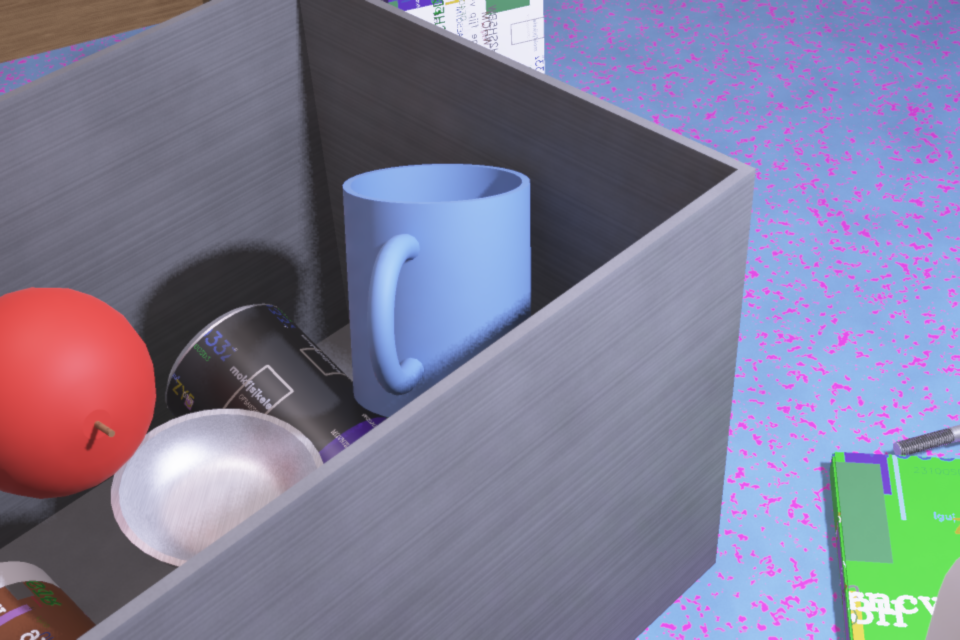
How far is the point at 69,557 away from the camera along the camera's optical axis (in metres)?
0.63

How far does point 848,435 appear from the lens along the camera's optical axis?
26.35 inches

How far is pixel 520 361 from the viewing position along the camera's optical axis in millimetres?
413

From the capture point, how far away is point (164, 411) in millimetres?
676

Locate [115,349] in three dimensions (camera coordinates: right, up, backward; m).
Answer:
(-0.132, -0.011, -0.478)

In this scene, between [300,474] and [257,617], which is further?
[300,474]

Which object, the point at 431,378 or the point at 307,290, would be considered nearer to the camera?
the point at 431,378

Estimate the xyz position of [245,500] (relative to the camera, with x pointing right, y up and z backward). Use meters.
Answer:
(-0.093, -0.071, -0.521)

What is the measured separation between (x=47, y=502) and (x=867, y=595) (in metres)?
0.39

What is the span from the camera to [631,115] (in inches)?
19.67

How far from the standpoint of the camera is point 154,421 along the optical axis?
0.67 meters

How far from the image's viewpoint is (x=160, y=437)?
525mm

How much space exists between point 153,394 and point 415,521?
0.14 meters

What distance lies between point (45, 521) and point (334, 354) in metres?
0.18

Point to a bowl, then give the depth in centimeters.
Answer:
[205,479], 52.8 centimeters

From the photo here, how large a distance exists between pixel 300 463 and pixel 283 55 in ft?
0.69

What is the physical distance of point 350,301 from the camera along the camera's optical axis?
53.6cm

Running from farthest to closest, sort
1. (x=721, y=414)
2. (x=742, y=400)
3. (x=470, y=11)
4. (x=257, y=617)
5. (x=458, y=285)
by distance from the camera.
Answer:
(x=742, y=400) → (x=470, y=11) → (x=721, y=414) → (x=458, y=285) → (x=257, y=617)
